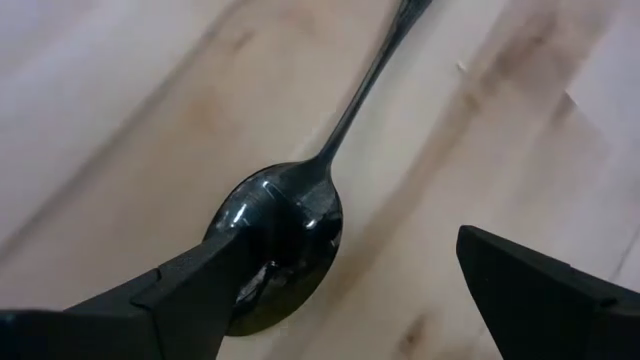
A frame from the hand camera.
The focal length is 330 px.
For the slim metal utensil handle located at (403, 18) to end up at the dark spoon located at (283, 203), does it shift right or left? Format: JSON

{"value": "left"}

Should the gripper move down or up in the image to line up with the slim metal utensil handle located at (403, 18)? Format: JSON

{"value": "up"}

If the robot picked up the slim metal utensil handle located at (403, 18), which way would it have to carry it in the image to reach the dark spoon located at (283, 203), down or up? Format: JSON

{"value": "down"}

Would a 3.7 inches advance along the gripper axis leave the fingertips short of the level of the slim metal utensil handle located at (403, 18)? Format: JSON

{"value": false}

